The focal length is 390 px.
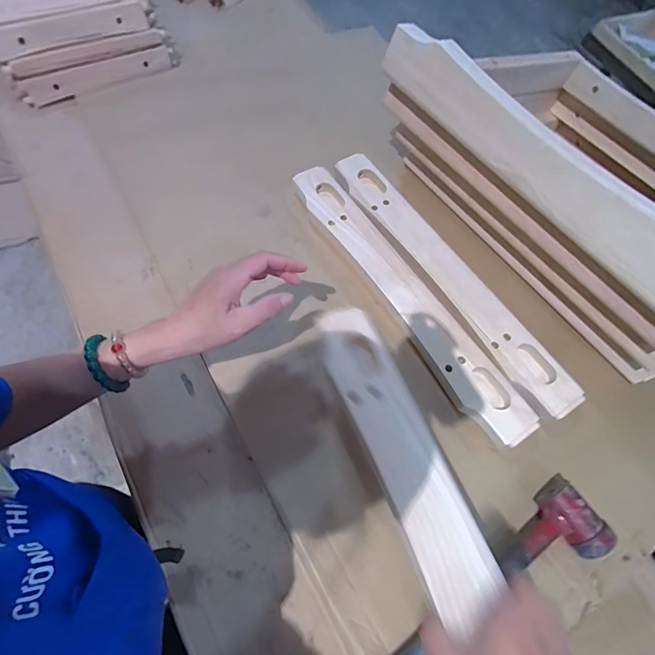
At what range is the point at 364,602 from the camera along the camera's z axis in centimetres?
39.3

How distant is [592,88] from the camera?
607 mm

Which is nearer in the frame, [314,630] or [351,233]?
[314,630]

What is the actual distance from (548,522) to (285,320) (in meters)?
0.38

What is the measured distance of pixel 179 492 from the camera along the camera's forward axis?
43.5 cm

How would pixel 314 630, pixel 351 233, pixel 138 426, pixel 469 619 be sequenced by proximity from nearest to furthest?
1. pixel 469 619
2. pixel 314 630
3. pixel 138 426
4. pixel 351 233

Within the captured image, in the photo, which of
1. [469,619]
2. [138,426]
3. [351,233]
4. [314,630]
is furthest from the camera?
[351,233]

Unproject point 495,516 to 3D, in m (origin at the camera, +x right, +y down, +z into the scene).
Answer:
(0.190, 0.215, 0.446)

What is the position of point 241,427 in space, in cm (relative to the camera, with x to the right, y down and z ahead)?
(-10.3, 12.0, 47.0)

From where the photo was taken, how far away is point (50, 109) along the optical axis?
2.335 feet

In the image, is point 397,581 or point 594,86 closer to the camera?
point 397,581

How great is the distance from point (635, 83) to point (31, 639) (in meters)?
1.86

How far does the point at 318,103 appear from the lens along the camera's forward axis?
1.00 meters

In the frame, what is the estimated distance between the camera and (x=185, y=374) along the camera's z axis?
489 millimetres

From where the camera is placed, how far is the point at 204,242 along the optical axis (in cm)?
64.4

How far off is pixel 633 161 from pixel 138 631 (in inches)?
33.59

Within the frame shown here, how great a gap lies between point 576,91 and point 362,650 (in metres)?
0.81

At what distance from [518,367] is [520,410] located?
0.06 meters

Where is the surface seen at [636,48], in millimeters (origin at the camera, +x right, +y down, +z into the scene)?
(1001, -905, 1273)

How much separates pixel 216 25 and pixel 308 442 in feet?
3.11

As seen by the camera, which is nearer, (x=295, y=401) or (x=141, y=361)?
(x=141, y=361)

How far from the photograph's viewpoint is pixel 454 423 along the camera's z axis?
49.4 cm

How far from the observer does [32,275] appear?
1363 mm
